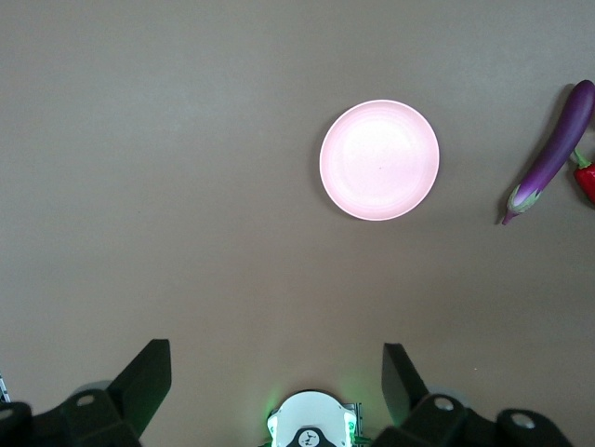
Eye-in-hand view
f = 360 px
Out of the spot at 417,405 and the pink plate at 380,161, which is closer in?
spot at 417,405

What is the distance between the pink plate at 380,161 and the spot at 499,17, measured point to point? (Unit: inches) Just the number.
11.2

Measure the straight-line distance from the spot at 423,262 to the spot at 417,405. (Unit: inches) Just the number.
23.4

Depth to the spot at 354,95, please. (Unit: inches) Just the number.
23.4

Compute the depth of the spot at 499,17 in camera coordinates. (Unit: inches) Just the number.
22.0

